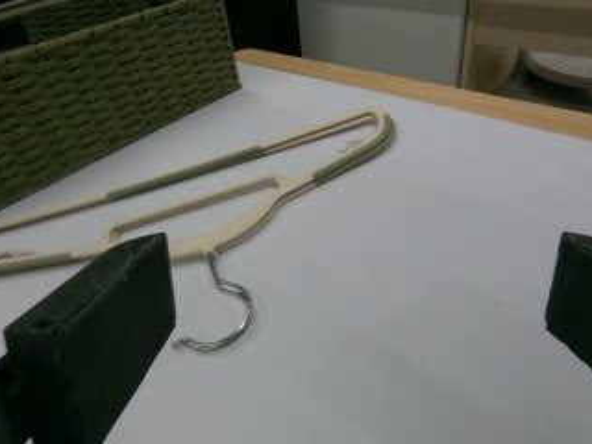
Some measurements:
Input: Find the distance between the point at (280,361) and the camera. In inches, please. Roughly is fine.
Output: It's about 9 in away.
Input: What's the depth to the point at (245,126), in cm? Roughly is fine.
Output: About 46 cm from the camera.
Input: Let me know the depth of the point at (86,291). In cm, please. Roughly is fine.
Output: Looks like 7 cm.
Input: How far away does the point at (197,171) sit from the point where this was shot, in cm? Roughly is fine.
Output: About 39 cm from the camera.
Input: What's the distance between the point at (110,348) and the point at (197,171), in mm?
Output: That's roughly 337 mm.
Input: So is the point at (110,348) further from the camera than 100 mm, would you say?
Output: No
